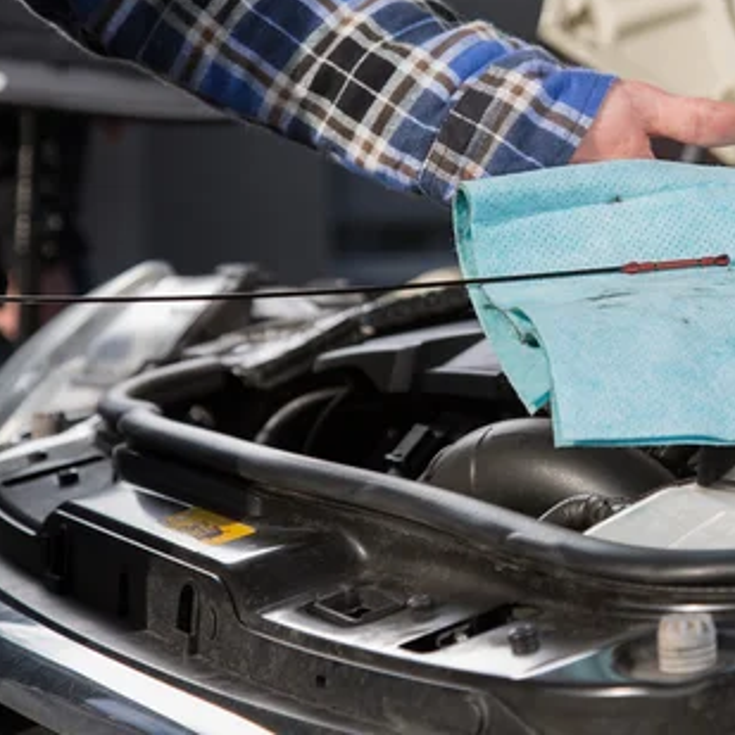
Before I do anything, I need to know how wide the rubber hose at pixel <538, 469> is. (Unit: metres) Digits only.
0.07
What distance is the blue cleaning rag at pixel <693, 319> from the camera at, in metres? Digits only.
1.74
Tell me how far into the scene the rubber hose at pixel <538, 469> sits, measured from the camera. (Unit: metres) Digits only.
1.84
